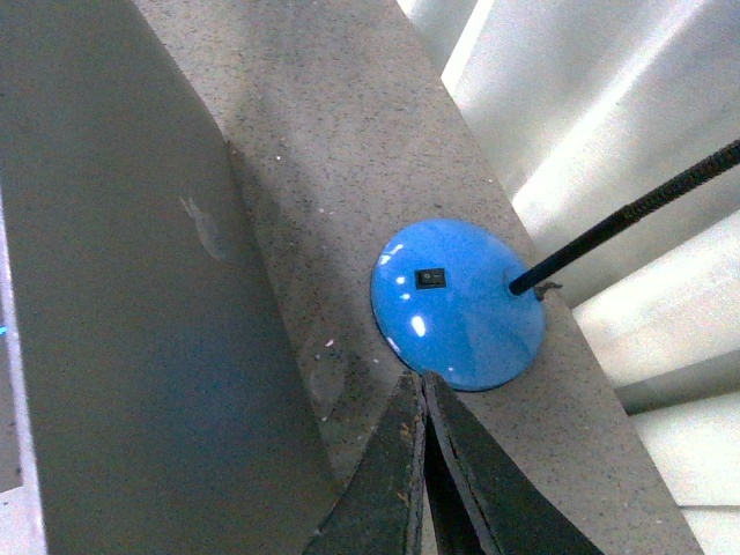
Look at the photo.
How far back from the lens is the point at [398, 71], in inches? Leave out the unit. 18.3
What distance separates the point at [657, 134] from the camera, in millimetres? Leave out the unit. 297
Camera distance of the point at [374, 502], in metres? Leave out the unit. 0.063
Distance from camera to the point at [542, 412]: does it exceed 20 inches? No
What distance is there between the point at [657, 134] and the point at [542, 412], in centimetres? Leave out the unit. 20.4
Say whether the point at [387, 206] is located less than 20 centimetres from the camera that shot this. No
